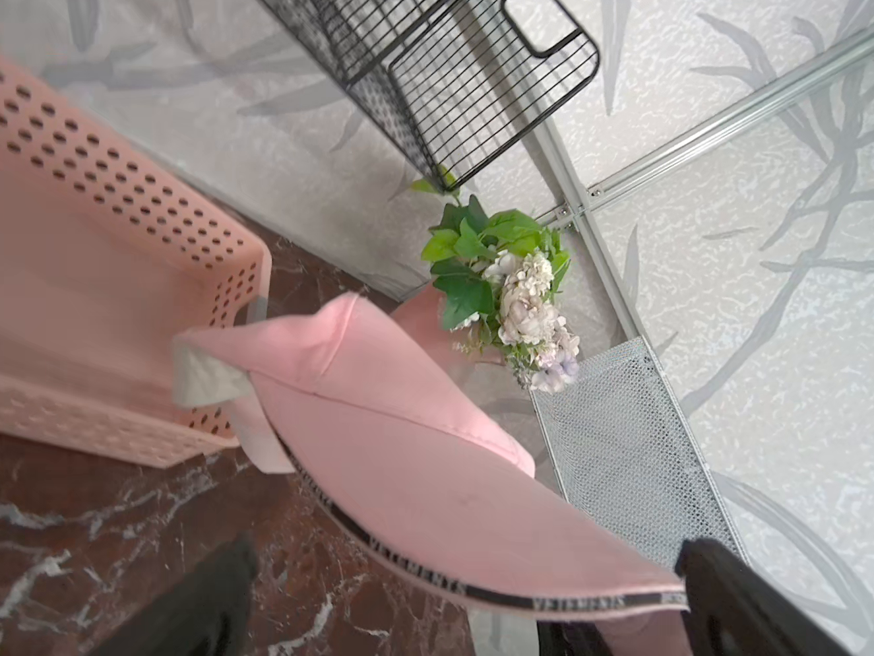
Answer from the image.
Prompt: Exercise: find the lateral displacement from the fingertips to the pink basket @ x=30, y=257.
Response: My estimate is 33.4 centimeters left.

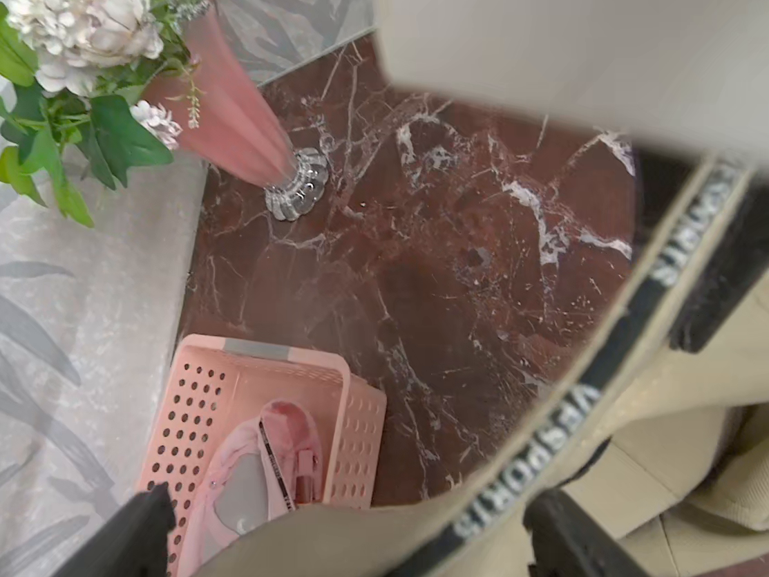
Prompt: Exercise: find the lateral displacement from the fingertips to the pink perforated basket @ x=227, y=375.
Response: My estimate is 12.9 centimeters left.

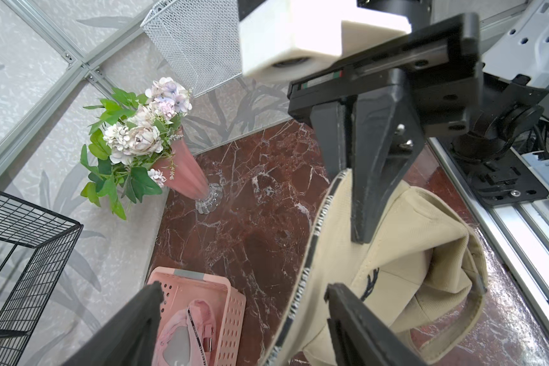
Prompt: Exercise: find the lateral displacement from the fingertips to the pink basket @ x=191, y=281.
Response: My estimate is 10.9 centimeters left.

